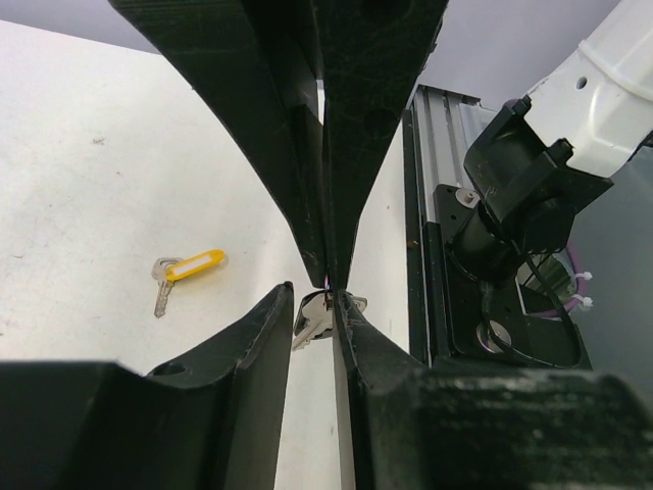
I want to add a text label beside the long yellow tag at <191, 265> on its side away from the gripper. Should it go to the right or left of the long yellow tag at <191, 265>?
=> left
If an object at the centre and the long yellow tag at <191, 265> were listed from left to right, would the long yellow tag at <191, 265> be listed before or after the centre object?
=> before
